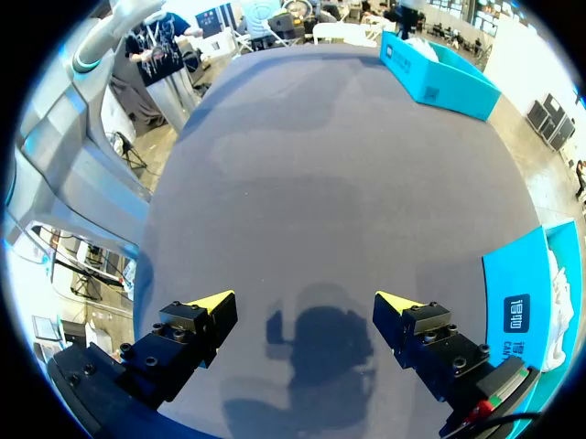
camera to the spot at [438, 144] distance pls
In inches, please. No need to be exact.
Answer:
Approx. 12 in
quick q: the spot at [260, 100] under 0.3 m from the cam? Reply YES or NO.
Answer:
NO
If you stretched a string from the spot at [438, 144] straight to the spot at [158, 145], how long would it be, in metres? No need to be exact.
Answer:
Approx. 2.55 m
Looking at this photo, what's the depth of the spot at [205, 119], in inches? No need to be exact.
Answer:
Approx. 16 in
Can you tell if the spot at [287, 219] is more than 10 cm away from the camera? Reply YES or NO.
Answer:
YES
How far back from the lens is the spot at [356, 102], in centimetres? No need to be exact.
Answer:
Approx. 37 cm
